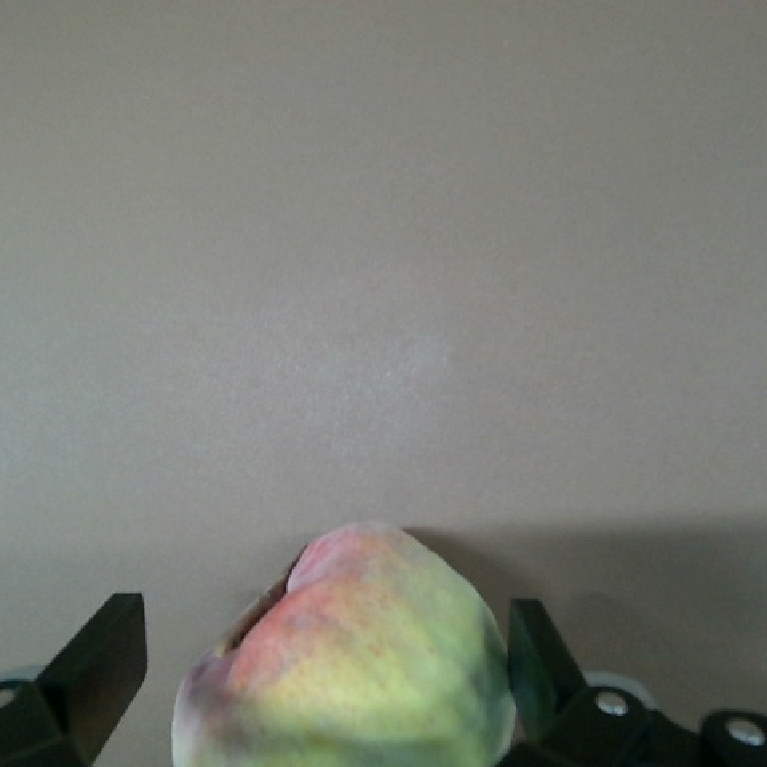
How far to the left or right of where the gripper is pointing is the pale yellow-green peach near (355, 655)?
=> 0.7 centimeters right
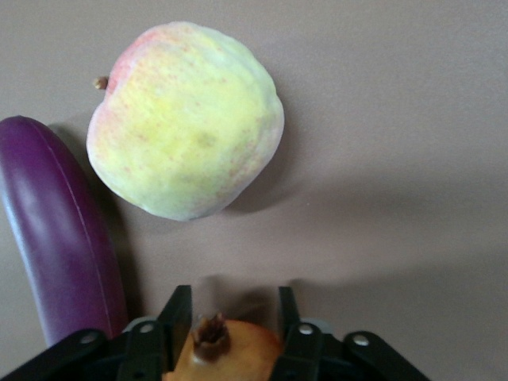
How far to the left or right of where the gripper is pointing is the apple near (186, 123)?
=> 1.2 centimeters left
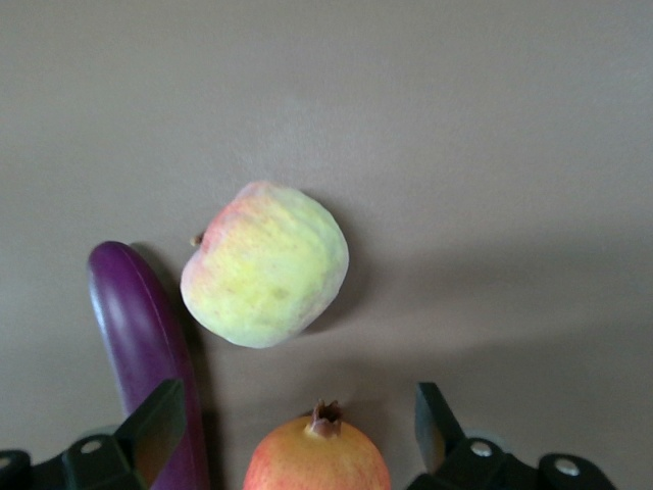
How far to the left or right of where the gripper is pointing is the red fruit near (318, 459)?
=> 0.6 centimeters right
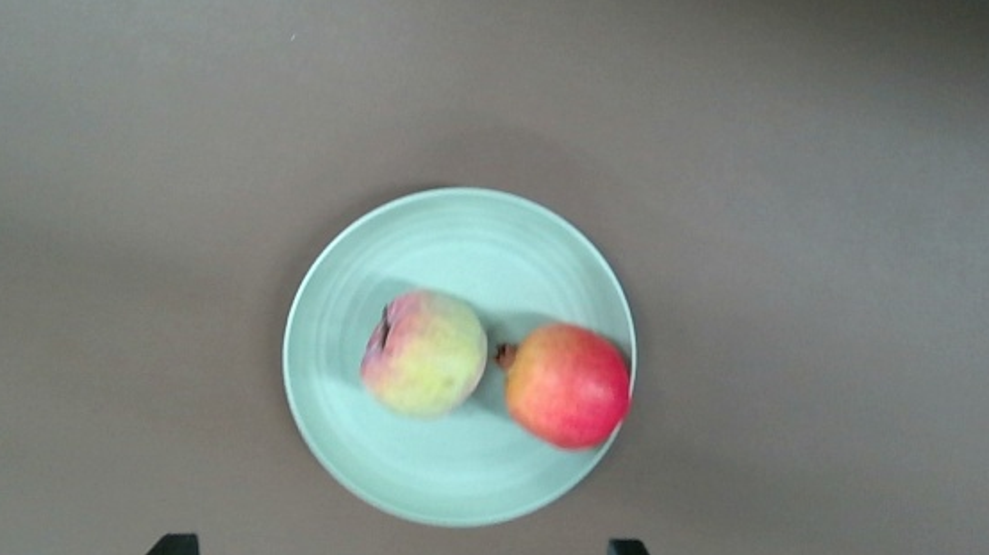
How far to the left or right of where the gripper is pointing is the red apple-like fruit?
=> 8.0 centimeters right
